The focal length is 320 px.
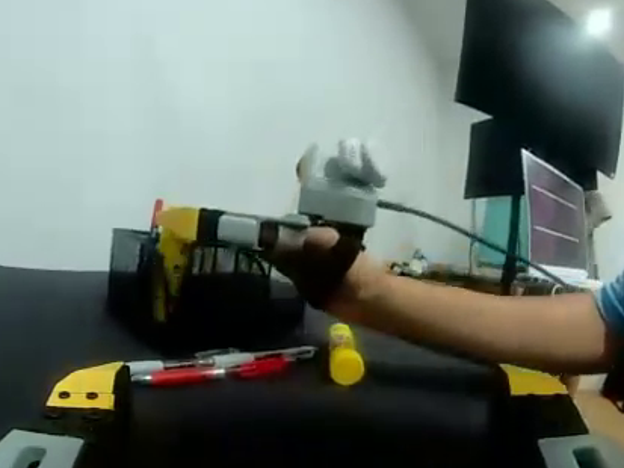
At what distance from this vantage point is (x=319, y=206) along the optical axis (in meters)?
0.240

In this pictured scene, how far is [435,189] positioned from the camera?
2.072 metres

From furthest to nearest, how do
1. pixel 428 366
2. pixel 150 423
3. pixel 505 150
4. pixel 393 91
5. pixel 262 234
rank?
pixel 393 91 > pixel 505 150 > pixel 428 366 > pixel 262 234 > pixel 150 423

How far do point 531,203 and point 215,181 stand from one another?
677 mm

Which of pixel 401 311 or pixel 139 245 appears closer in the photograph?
pixel 401 311

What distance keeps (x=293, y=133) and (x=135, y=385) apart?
83.8cm

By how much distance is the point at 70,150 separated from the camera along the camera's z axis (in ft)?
1.399

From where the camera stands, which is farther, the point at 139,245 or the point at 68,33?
the point at 68,33

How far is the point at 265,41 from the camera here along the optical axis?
0.769m

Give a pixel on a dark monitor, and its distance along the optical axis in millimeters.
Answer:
(535,77), 503 millimeters

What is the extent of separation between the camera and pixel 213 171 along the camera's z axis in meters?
0.705

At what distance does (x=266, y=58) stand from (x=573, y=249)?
0.933 metres

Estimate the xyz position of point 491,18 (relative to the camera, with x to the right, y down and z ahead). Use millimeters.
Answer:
(367, -431, 461)

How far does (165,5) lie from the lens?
0.511 m

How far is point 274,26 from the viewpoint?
786mm

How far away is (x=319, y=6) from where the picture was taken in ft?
3.069

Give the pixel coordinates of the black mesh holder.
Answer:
(203, 289)

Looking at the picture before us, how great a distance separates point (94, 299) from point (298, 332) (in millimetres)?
268

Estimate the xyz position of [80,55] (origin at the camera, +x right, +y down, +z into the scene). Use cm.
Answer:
(-41.7, -32.2, 39.6)
